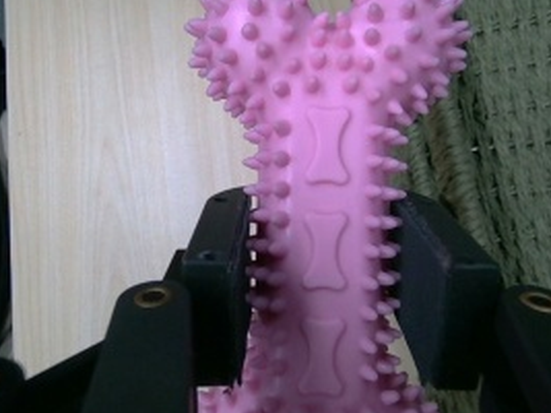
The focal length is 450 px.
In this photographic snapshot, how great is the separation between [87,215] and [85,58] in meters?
0.11

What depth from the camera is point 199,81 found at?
0.937ft

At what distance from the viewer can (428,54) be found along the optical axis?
0.256ft

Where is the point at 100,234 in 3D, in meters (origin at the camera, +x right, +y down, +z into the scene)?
(-0.108, 0.017, 0.277)

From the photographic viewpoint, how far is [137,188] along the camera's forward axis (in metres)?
0.28

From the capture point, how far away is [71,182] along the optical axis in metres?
0.29

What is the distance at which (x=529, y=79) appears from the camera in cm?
25.5

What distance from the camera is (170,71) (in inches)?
11.40

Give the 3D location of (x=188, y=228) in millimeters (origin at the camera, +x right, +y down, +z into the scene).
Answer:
(-52, 13, 271)

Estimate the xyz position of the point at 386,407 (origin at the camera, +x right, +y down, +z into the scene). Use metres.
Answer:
(0.019, 0.034, 0.077)

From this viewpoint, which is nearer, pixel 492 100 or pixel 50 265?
pixel 492 100

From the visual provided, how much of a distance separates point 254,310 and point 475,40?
0.812ft

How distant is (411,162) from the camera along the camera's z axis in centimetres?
25.6

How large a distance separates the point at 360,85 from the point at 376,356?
0.153 ft

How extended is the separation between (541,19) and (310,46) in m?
0.25

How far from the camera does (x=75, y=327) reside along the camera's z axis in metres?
0.27

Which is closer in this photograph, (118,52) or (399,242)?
(399,242)

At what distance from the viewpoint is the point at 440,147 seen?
254mm

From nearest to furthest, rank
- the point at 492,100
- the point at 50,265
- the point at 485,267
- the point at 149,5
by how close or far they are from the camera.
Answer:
the point at 485,267 → the point at 492,100 → the point at 50,265 → the point at 149,5

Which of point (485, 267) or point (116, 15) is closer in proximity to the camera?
point (485, 267)

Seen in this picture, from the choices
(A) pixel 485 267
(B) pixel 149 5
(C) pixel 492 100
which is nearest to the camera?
(A) pixel 485 267

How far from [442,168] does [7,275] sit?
34.0 centimetres
